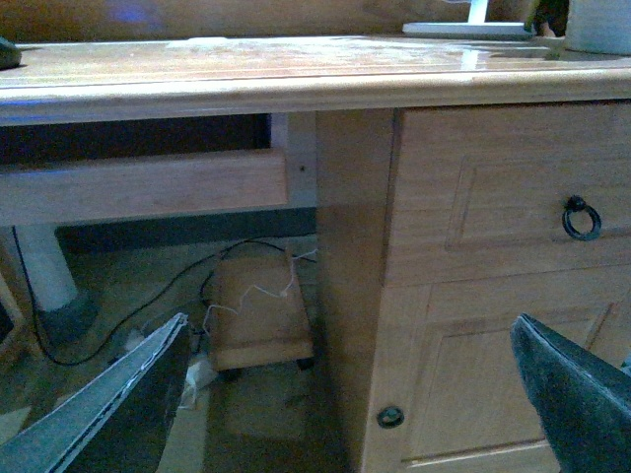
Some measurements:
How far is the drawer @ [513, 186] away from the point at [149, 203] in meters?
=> 0.346 m
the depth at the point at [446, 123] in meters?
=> 0.347 m
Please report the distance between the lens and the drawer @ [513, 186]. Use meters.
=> 0.393 m
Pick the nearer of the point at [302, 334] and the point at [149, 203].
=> the point at [149, 203]
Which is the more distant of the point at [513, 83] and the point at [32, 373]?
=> the point at [32, 373]
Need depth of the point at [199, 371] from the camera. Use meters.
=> 1.063 m
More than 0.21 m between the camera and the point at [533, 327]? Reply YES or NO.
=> NO
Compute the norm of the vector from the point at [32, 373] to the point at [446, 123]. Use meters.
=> 1.236 m
